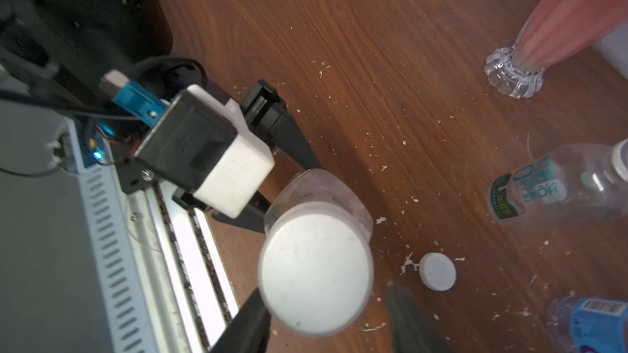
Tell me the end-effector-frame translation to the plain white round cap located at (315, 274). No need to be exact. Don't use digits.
two millimetres to the left, twenty-two millimetres up, seven millimetres back
